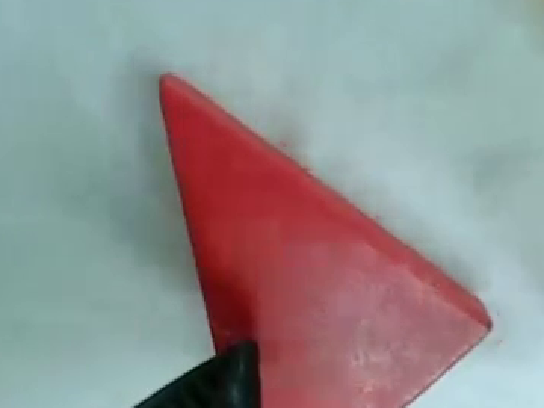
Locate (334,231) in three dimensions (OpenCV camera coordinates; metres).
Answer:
(0.011, 0.005, 0.124)

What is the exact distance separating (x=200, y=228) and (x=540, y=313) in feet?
0.23

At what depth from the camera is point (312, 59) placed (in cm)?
12.2

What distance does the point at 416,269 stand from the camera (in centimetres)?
12.7

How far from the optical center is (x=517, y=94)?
4.80 inches

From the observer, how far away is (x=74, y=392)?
154mm

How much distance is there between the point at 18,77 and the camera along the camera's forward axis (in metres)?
0.13

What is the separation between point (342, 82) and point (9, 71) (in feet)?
0.19

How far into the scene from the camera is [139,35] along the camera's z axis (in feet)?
0.40

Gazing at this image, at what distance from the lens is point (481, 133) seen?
0.12 m

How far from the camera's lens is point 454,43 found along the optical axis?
0.12 meters

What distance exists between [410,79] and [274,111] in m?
0.03

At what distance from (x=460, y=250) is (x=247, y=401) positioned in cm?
5.1

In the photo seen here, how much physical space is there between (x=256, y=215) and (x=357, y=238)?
19mm

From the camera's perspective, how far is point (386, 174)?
5.08 inches

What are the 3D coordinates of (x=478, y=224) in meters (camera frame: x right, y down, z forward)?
(0.040, 0.004, 0.132)

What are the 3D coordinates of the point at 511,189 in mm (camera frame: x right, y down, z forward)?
(46, -3, 129)
